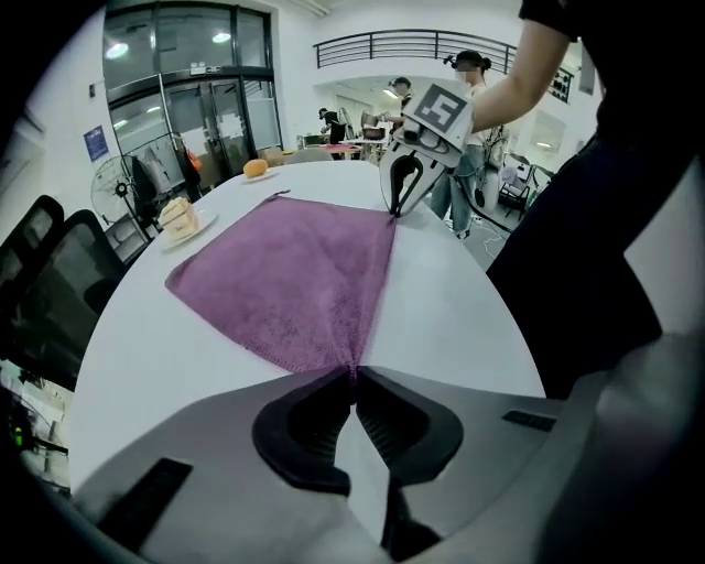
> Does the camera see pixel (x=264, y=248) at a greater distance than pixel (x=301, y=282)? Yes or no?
Yes
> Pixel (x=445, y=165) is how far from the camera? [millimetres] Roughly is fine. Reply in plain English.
The camera's distance to pixel (x=445, y=165) comes out to 186 mm.
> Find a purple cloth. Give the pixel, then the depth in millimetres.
(x=299, y=277), 177 mm
